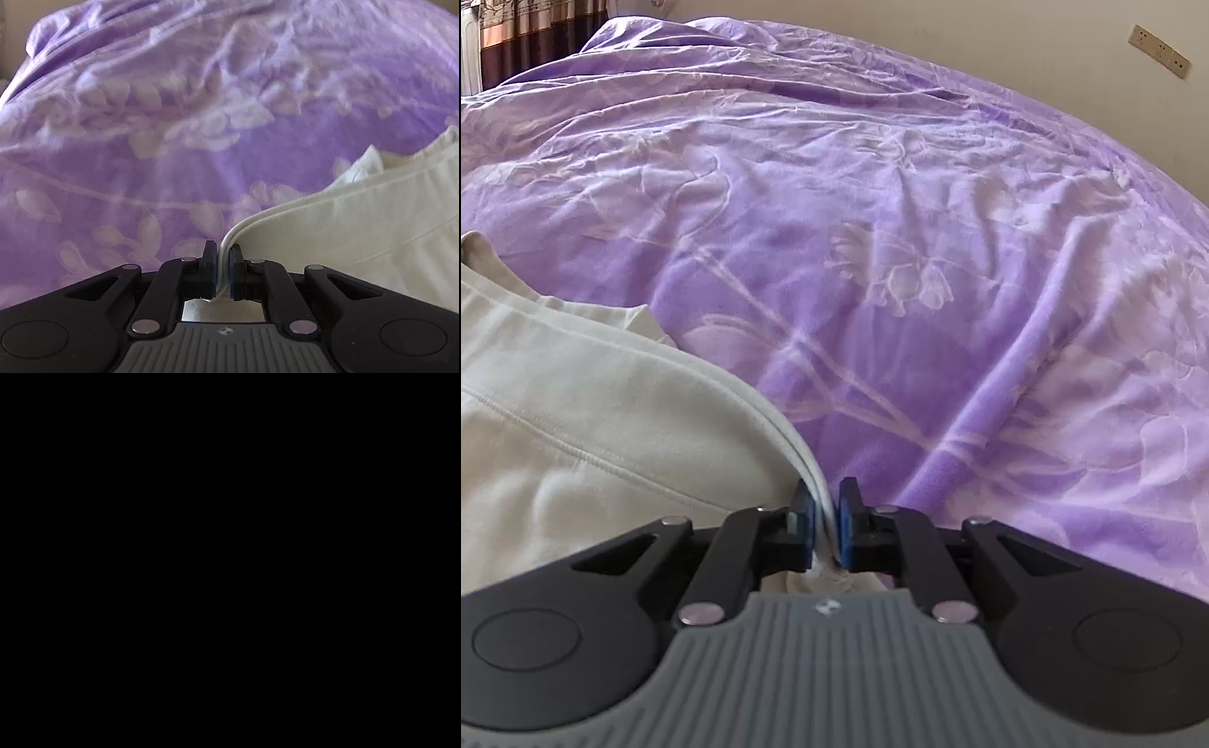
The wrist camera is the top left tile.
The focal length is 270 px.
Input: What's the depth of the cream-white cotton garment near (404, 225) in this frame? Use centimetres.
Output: 16.2 centimetres.
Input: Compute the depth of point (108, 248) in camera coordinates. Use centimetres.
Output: 15.9 centimetres.
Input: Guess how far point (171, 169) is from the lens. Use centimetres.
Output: 20.8 centimetres.
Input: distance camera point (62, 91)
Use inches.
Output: 8.7 inches.
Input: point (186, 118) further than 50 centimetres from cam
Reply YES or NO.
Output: NO.
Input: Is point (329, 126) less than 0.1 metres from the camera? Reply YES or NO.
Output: NO.
